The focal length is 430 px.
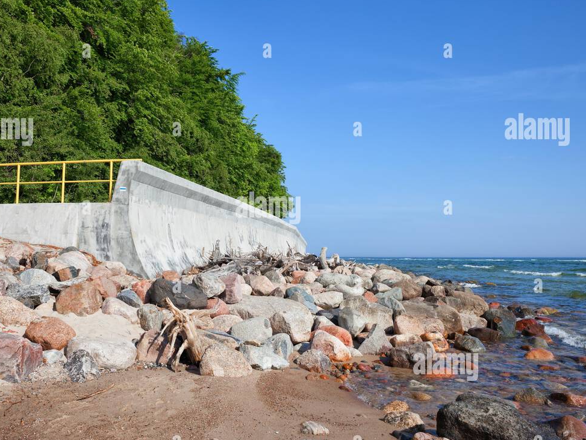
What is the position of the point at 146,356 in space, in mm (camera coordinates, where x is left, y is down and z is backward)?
(2128, 1972, -6092)

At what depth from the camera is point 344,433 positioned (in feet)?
13.8

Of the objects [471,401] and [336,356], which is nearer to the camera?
[471,401]

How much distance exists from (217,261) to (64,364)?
22.6ft

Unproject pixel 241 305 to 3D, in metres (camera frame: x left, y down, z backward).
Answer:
(1.03, 1.72, -8.56)

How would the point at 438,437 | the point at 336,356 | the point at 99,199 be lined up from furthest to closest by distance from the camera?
the point at 99,199 → the point at 336,356 → the point at 438,437

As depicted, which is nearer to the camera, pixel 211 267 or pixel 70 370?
pixel 70 370

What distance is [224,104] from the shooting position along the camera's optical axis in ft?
99.3

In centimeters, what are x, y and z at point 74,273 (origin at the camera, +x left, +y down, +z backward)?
(412, 100, -790)

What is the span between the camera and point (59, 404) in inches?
171

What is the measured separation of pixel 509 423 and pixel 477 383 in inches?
113

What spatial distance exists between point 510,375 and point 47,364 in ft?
22.8

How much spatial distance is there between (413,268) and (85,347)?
51.1 metres

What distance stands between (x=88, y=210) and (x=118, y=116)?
10107 mm

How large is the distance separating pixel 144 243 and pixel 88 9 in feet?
48.5

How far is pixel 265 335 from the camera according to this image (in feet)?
23.8

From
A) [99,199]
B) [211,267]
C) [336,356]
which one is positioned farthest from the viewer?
[99,199]

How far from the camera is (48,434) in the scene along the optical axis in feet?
12.0

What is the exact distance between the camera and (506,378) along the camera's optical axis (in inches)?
278

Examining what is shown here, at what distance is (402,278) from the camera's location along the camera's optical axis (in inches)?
715

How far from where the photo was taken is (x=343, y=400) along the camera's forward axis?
5.37m

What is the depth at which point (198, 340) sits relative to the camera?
6.06 m

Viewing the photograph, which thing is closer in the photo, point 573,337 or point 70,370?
point 70,370
